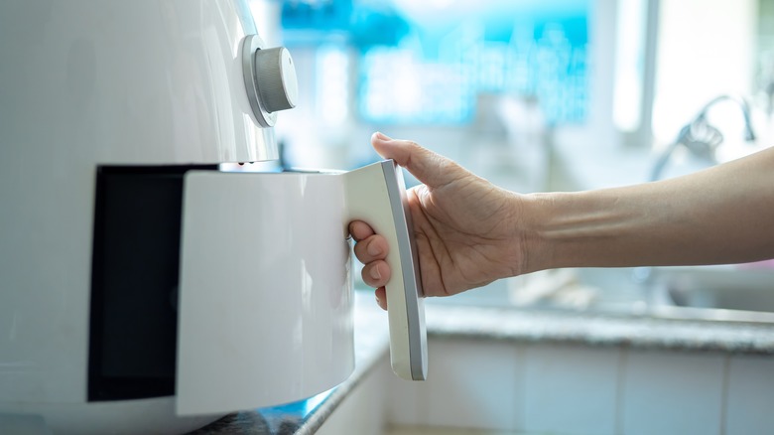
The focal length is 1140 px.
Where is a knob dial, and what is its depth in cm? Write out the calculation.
Position in the image: (268, 79)
Opposite edges: (257, 35), (273, 125)
Apparent span = √((273 − 257)² + (125 − 35)²) = 91 px
Physical span ≈ 5.8 cm
Distance = focal length × physical span ÷ apparent span = 1140 × 5.8 ÷ 91 = 72.7 cm
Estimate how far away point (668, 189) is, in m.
0.882
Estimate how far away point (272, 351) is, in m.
0.686
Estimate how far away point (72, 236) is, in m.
0.660
